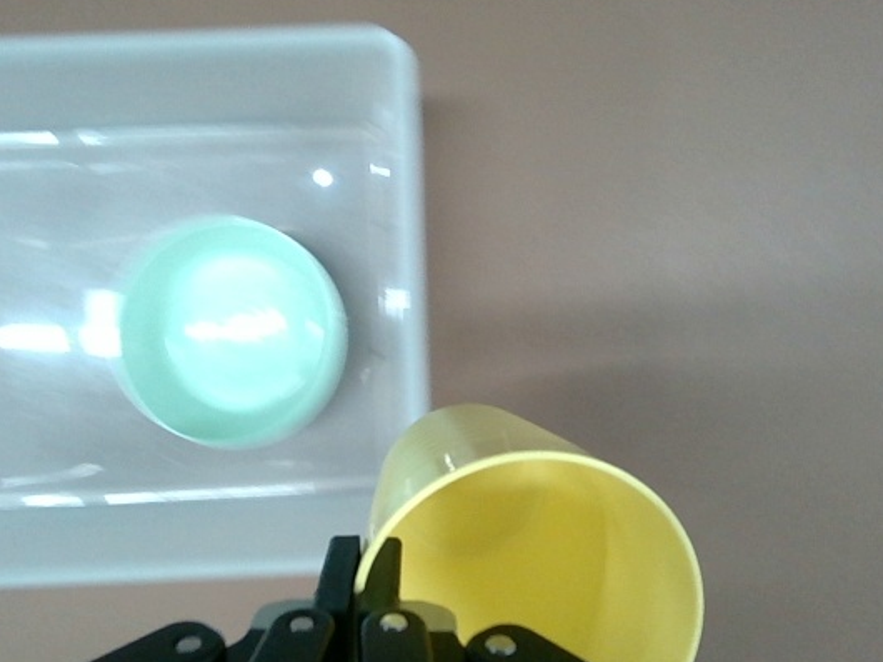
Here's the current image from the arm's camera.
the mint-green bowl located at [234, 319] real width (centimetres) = 12.6
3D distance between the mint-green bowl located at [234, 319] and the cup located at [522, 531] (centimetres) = 22.8
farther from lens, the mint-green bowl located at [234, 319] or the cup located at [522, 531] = mint-green bowl
